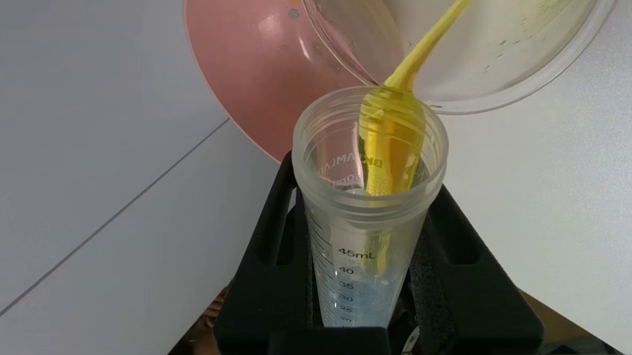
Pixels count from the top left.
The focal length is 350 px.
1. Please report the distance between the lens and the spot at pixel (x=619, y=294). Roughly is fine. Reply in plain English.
From where the picture was taken, the spot at pixel (x=619, y=294) is about 10 inches away.
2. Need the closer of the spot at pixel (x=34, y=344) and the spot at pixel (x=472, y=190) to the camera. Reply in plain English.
Of the spot at pixel (x=472, y=190) and the spot at pixel (x=34, y=344), the one nearer the lens is the spot at pixel (x=472, y=190).
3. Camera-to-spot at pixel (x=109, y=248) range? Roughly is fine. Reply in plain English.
Measured from the camera, the spot at pixel (x=109, y=248) is 15 inches away.
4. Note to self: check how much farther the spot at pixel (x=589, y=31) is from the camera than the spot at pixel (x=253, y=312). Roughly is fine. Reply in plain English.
Subtracting the depth of the spot at pixel (x=253, y=312) from that of the spot at pixel (x=589, y=31) gives 4 inches.
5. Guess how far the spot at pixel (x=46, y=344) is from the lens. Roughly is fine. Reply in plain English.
The spot at pixel (x=46, y=344) has a depth from the camera of 14 inches.
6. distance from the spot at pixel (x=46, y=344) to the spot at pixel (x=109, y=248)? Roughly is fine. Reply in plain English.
The Euclidean distance from the spot at pixel (x=46, y=344) to the spot at pixel (x=109, y=248) measures 4 inches.
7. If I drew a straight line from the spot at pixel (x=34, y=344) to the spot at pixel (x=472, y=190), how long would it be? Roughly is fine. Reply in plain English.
The spot at pixel (x=34, y=344) and the spot at pixel (x=472, y=190) are 17 inches apart.
